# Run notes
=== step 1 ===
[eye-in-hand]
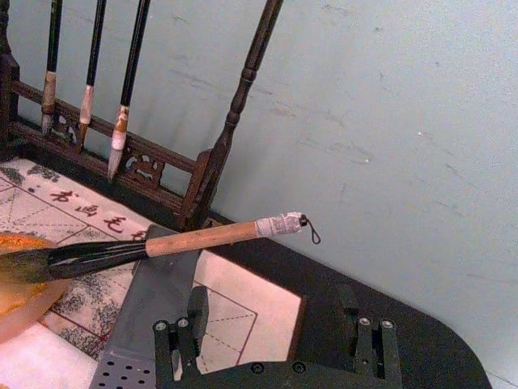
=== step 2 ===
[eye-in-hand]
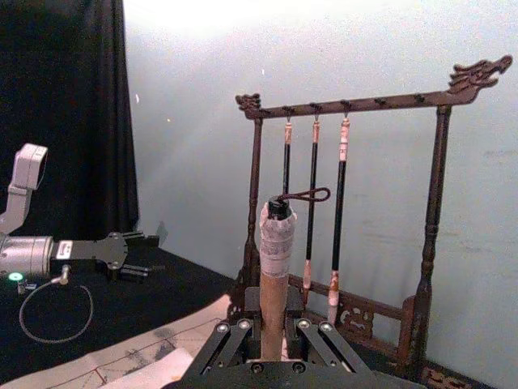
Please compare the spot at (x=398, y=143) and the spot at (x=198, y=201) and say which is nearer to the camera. the spot at (x=398, y=143)
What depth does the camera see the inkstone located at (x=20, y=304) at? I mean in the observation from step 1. ~0.23 m
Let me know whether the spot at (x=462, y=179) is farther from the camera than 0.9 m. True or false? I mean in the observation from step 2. false
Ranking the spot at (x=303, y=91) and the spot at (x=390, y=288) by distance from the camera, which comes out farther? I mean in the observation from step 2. the spot at (x=303, y=91)
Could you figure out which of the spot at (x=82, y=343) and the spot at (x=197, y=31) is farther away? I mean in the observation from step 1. the spot at (x=197, y=31)
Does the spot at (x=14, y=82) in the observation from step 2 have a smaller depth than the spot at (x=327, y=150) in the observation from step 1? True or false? false
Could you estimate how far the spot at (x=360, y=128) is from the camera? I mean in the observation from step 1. ~0.37 m
